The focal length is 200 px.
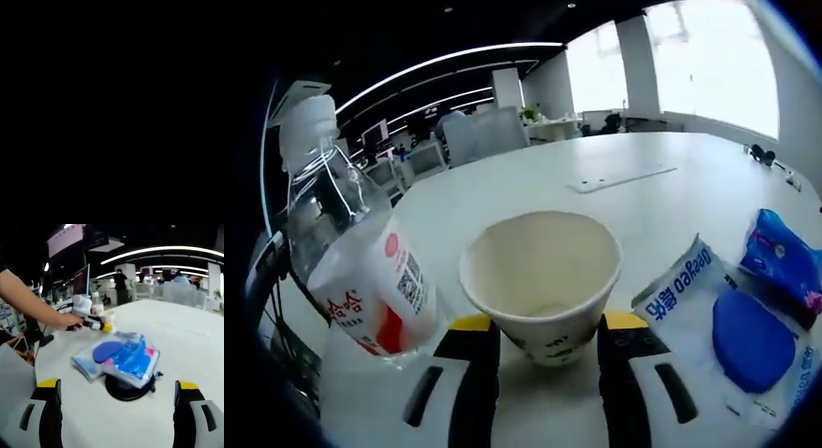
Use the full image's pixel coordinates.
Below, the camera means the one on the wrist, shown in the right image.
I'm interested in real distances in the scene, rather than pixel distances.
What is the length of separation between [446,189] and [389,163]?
6.846 feet

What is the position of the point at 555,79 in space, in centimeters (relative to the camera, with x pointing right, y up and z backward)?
(34.5, 375.3, -389.7)

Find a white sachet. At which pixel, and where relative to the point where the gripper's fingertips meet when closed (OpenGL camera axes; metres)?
(682, 285), offset (0.113, 0.007, 0.002)

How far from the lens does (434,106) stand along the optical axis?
2308 mm

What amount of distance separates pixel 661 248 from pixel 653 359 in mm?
157

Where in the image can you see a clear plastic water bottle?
(351, 248)

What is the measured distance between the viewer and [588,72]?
2.94 m

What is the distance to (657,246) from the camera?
187mm

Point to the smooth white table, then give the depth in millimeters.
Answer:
(645,200), 272 millimeters

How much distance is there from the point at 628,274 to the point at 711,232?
14.4 cm

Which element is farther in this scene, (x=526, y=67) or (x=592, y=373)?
(x=526, y=67)

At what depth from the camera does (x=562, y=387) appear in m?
0.09

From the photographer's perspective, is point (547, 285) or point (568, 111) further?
point (568, 111)

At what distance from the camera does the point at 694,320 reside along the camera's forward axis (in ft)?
0.33

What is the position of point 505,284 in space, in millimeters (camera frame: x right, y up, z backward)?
(-21, -30, -106)

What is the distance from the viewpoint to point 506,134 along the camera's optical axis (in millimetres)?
1010

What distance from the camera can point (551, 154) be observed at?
0.62 metres

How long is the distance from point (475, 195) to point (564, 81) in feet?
15.61

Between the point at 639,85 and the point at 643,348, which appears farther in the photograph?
the point at 639,85

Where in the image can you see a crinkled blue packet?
(783, 256)

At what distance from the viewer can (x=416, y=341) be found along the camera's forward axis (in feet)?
0.21
